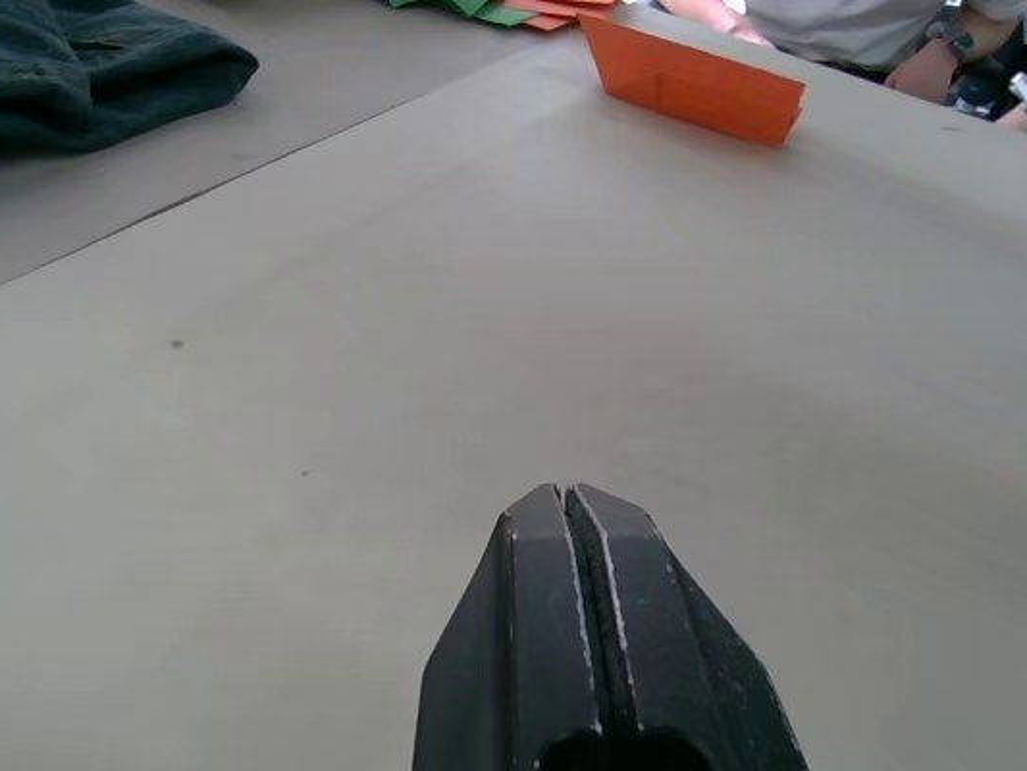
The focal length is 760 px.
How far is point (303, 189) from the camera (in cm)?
32.6
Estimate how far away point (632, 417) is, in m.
0.243
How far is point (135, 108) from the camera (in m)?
0.339
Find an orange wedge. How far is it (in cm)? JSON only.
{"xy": [688, 83], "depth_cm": 45.0}
